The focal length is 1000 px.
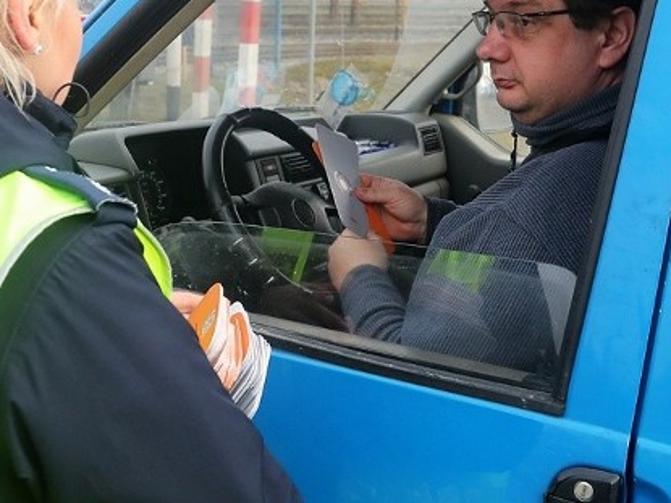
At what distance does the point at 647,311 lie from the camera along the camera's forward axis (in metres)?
1.22

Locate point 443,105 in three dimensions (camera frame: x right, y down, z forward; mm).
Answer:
(440, -599, 4161)

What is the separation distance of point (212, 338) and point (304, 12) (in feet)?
6.05

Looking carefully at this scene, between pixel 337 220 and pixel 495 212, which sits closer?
pixel 495 212

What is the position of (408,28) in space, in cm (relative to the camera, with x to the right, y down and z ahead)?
(23, -72, 323)

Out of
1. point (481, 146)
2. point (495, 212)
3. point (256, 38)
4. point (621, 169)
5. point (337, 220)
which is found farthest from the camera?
point (481, 146)

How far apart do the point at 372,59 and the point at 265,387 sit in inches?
87.3

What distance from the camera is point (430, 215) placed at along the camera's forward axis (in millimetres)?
2548

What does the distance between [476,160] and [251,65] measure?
1.02 m

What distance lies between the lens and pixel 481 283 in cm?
155

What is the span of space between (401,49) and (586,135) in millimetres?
1834

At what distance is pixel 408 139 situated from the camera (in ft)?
13.0

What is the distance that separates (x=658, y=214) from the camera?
4.02ft

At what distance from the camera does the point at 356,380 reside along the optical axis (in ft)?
4.75

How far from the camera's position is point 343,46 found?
11.6 ft

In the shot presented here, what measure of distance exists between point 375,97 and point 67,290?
118 inches

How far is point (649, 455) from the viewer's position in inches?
48.2

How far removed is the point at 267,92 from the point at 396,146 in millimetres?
620

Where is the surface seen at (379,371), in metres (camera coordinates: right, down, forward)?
(0.06, 0.17, 1.45)

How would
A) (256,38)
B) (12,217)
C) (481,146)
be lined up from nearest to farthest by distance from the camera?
(12,217) < (256,38) < (481,146)

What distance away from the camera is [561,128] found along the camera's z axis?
71.0 inches

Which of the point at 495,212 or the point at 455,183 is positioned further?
the point at 455,183

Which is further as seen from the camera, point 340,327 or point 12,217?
point 340,327
